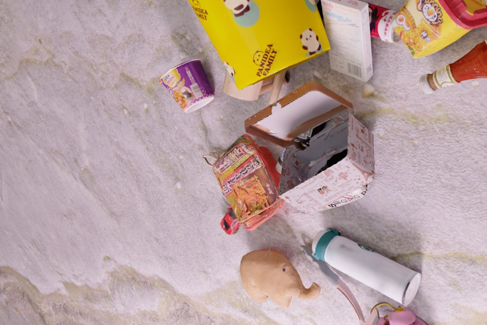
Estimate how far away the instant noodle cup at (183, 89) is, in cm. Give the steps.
Edges: (177, 65), (198, 109)
Real span parallel to the image plane ~ 11.7 cm
Span in pixels = sqrt((198 - 177)**2 + (109 - 65)**2) = 49 px
Focal length ~ 470 px
Depth = focal length * real span / span in pixels = 470 * 11.7 / 49 = 112.2 cm
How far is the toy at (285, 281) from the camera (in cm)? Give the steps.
Edges: (252, 251), (309, 300)
Real span parallel to the image plane ~ 17.2 cm
Span in pixels = sqrt((309 - 252)**2 + (300 - 251)**2) = 75 px
Depth = focal length * real span / span in pixels = 470 * 17.2 / 75 = 107.8 cm
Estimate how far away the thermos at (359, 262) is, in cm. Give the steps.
Edges: (313, 238), (416, 292)
Real span parallel to the image plane ~ 23.1 cm
Span in pixels = sqrt((416 - 313)**2 + (292 - 238)**2) = 116 px
Depth = focal length * real span / span in pixels = 470 * 23.1 / 116 = 93.6 cm
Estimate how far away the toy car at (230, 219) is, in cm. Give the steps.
Edges: (229, 207), (231, 234)
Real span parallel to the image plane ~ 6.9 cm
Span in pixels = sqrt((231 - 229)**2 + (234 - 207)**2) = 27 px
Depth = focal length * real span / span in pixels = 470 * 6.9 / 27 = 120.1 cm
